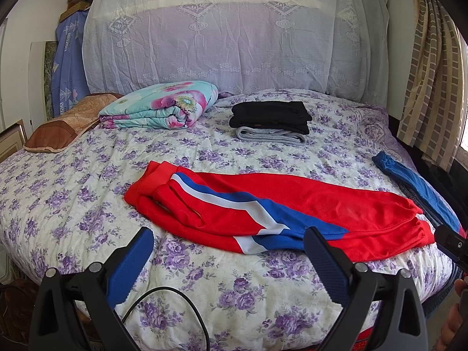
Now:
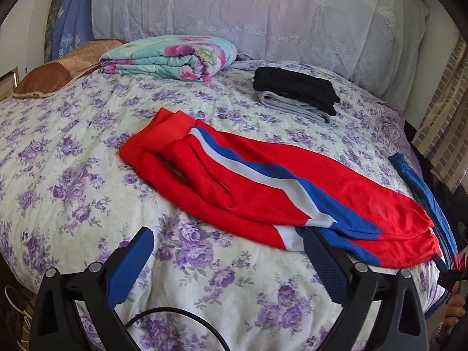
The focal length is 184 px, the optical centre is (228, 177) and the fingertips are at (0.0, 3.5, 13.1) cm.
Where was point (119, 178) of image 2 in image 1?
[125, 215]
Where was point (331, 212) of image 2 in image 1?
[288, 222]
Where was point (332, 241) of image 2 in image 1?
[284, 244]
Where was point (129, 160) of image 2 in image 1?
[131, 202]
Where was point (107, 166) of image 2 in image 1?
[116, 208]
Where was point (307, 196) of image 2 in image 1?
[265, 212]
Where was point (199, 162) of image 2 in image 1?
[179, 199]
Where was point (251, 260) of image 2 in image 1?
[215, 262]
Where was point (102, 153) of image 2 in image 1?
[112, 198]
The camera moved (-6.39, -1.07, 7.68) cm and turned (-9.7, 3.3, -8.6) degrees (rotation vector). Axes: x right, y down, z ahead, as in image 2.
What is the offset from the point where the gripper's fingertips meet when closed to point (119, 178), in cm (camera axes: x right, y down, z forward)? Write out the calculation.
Match in image 1: (125, 215)
Lens distortion: too large to triangulate
Estimated depth ~ 17.3 cm
Right of the camera ~ -11.7 cm
Down from the camera ~ 0.1 cm
Offset = (right, down, depth) - fingertips = (-11.7, 0.1, 17.3) - (0.0, 3.5, 13.1) = (-11.7, -3.4, 4.2) cm
Between the fingers? no
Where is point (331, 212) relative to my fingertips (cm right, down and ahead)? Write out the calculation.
Match in image 1: (288, 222)
Lens distortion: too large to triangulate
Estimated depth ~ 20.9 cm
Right of the camera ~ 13.3 cm
Down from the camera ~ 4.6 cm
Offset = (right, down, depth) - fingertips = (13.3, 4.6, 20.9) - (0.0, 3.5, 13.1) = (13.3, 1.1, 7.8) cm
Between the fingers? no
